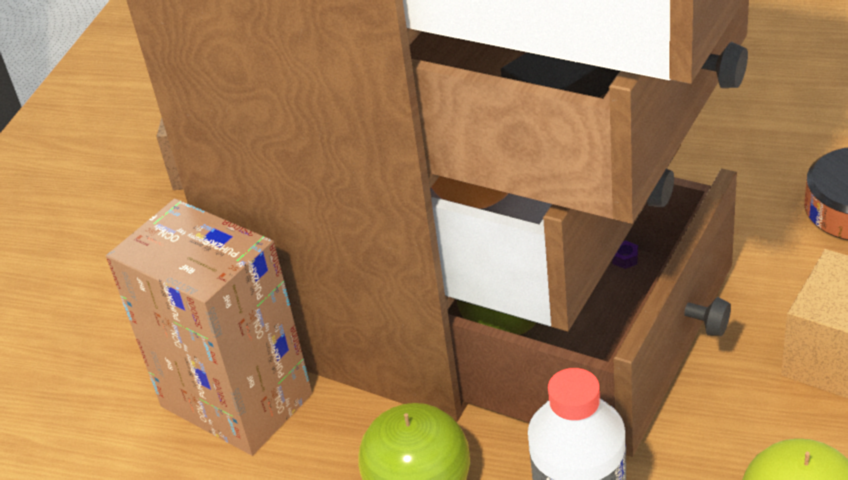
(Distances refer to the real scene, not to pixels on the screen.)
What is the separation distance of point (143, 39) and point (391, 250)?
208 millimetres

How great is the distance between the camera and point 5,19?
128.30 inches

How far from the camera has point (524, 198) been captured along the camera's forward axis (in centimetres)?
95.5

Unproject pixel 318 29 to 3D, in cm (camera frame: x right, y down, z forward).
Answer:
(-6.1, -12.1, 77.1)

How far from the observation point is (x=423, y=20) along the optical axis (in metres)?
0.746

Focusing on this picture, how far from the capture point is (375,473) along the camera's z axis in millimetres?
867

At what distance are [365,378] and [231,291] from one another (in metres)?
0.151

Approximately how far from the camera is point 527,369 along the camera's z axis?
0.903 meters

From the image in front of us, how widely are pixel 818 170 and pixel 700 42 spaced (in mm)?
427

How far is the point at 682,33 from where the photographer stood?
66.5 cm

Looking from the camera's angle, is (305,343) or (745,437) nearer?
(745,437)

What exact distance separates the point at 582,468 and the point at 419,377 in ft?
0.595

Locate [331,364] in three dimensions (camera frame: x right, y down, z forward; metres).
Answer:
(-0.068, 0.092, 0.990)

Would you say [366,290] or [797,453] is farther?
[366,290]

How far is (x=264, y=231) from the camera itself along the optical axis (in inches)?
36.37

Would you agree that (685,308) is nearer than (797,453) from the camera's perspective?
No

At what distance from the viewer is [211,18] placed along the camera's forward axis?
80.9 centimetres
